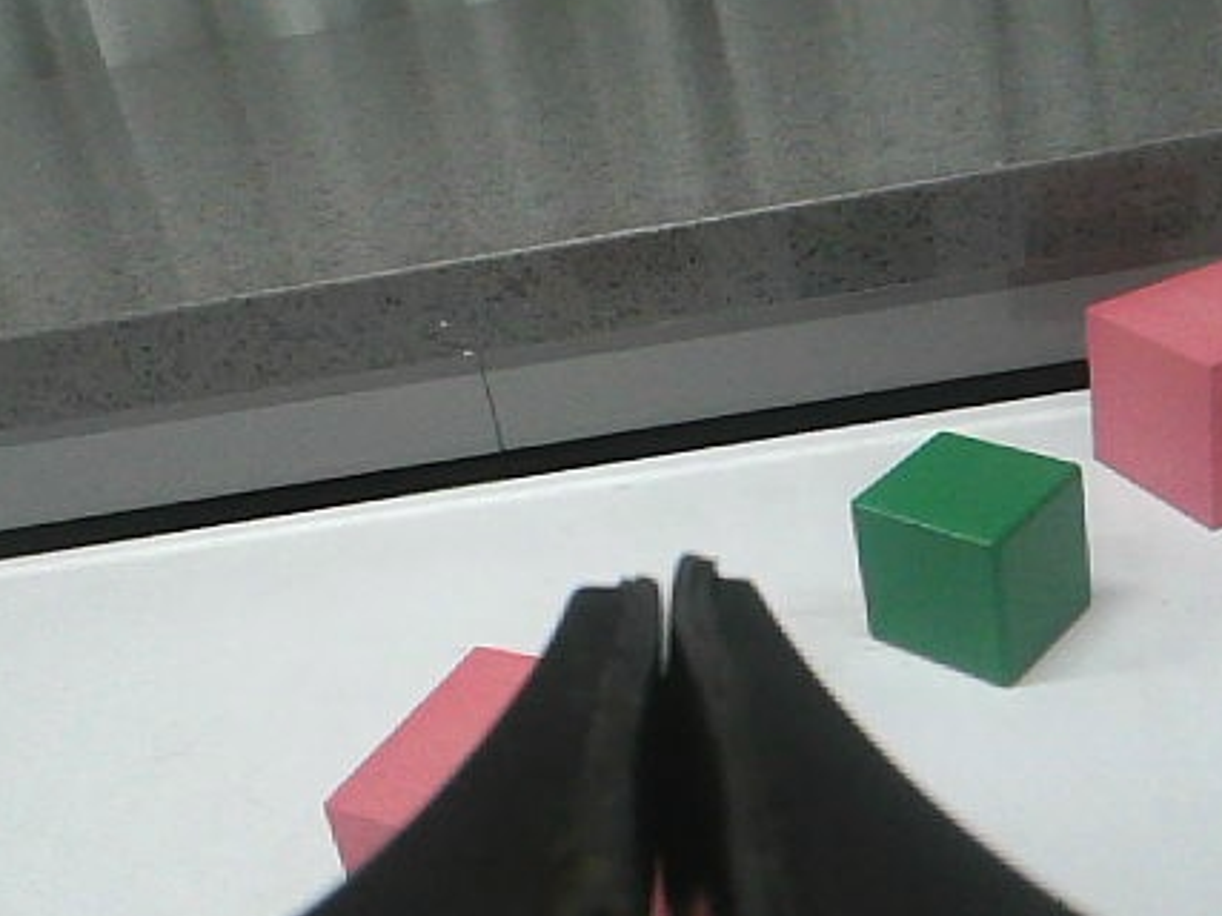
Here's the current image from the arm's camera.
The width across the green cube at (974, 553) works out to 74 millimeters.
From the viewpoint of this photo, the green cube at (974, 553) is 388 millimeters away.
